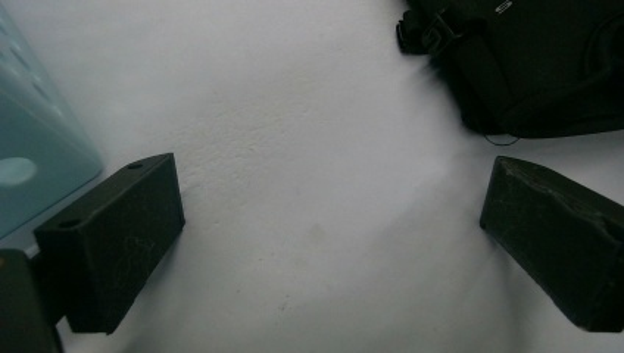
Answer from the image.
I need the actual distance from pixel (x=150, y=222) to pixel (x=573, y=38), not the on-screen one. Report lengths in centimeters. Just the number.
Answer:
12.6
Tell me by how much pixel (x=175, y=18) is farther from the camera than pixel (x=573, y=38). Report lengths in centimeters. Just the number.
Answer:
3.9
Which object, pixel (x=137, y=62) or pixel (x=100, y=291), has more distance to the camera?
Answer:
pixel (x=137, y=62)
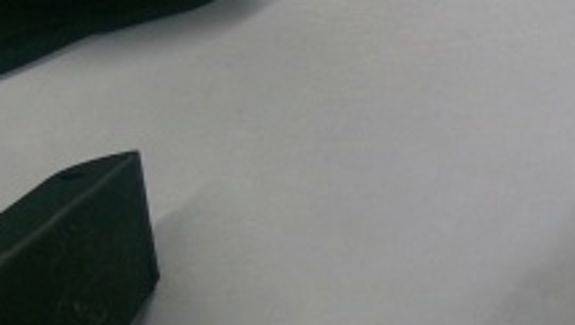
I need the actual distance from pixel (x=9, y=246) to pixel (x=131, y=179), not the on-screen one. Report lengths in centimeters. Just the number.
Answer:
2.2
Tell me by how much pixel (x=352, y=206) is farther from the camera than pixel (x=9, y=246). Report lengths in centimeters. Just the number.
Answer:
3.7
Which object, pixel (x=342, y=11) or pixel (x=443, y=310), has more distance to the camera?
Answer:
pixel (x=342, y=11)
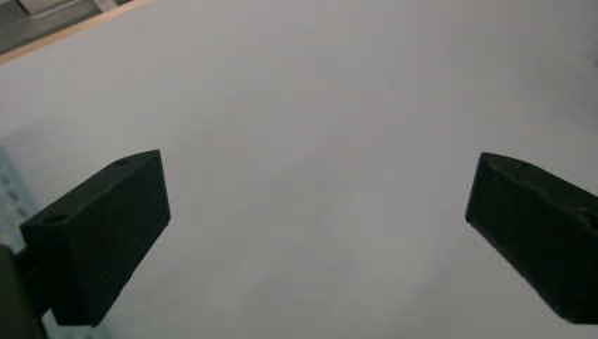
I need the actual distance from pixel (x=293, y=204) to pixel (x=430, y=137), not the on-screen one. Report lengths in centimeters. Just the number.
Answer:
12.2
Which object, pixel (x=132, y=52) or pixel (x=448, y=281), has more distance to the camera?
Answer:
pixel (x=132, y=52)
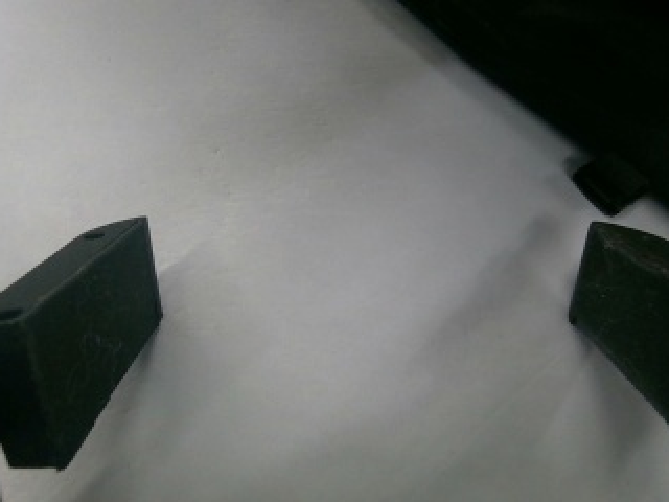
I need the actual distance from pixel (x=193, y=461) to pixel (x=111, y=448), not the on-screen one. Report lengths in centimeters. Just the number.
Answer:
1.6
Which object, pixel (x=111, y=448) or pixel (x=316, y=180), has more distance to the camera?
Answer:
pixel (x=316, y=180)
